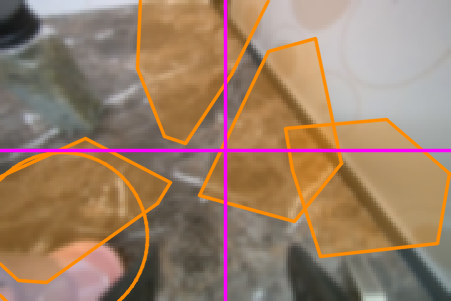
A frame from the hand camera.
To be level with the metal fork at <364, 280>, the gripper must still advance 33 millimeters.
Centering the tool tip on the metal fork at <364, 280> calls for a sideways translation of 131 millimeters to the right.
